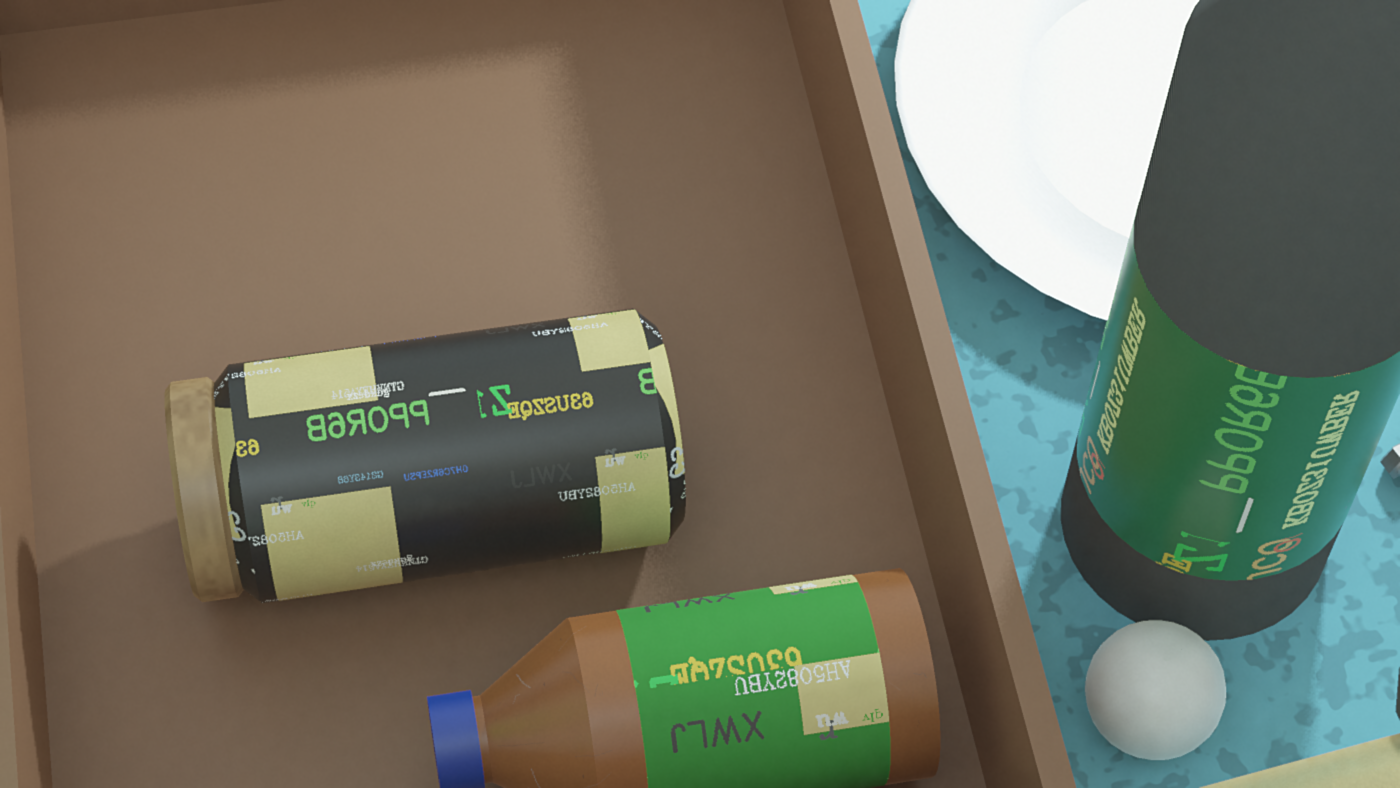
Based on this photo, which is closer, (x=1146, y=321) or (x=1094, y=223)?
(x=1146, y=321)

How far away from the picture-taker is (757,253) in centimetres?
99.1

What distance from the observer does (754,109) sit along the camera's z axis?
1025 millimetres

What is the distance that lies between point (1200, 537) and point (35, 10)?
1.497 feet

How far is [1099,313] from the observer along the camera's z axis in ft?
3.159

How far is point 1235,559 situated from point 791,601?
0.138 m

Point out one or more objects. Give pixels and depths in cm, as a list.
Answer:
- ball (1155, 690): 86.3 cm

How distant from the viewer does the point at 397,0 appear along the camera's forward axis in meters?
1.047

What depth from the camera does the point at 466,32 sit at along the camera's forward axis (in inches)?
40.95

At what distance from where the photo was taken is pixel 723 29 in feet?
3.426

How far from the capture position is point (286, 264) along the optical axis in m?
0.983

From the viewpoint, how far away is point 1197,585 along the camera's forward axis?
88.9 cm

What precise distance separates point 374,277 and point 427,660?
5.83 inches

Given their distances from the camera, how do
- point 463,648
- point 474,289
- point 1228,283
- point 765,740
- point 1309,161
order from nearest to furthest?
point 1309,161, point 1228,283, point 765,740, point 463,648, point 474,289

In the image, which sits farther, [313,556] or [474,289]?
[474,289]

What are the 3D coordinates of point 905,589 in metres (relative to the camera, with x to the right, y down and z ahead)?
(0.061, 0.058, 0.852)

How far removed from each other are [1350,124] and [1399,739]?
0.304m

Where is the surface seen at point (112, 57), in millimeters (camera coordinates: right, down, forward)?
(-210, -120, 1029)
